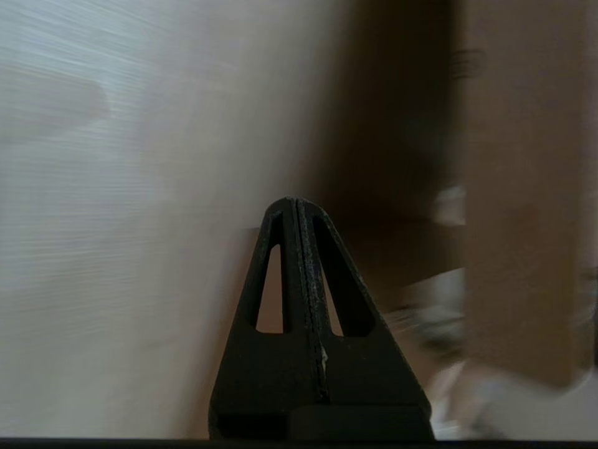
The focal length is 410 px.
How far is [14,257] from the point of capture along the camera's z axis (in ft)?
0.607

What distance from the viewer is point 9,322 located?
183 mm

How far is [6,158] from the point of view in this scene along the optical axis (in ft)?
0.548

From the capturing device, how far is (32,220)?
183 millimetres

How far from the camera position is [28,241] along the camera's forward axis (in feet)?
0.610

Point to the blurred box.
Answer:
(521, 205)
